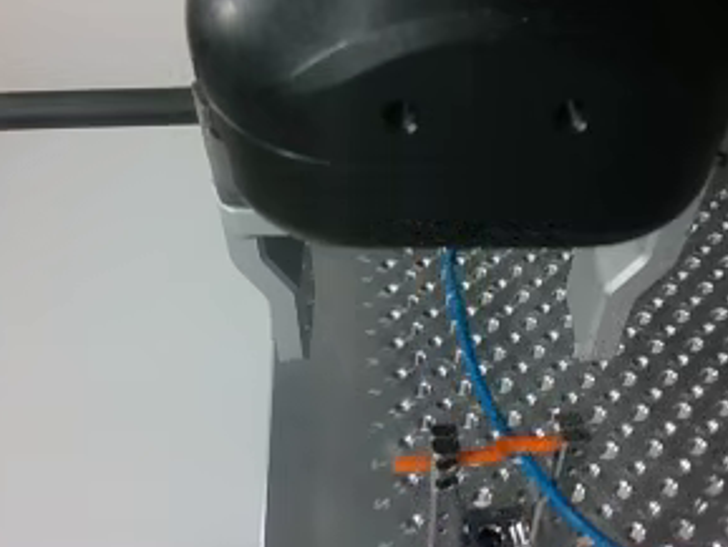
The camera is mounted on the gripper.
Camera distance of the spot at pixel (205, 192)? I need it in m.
Approximately 0.543 m.
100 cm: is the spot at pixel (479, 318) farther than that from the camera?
No.
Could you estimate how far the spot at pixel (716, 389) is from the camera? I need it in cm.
Somewhere near 36.1 cm.
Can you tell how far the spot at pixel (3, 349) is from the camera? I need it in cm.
That's 43.6 cm.
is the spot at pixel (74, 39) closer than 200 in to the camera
Yes.
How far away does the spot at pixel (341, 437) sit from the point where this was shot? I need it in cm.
Looks like 34.8 cm.
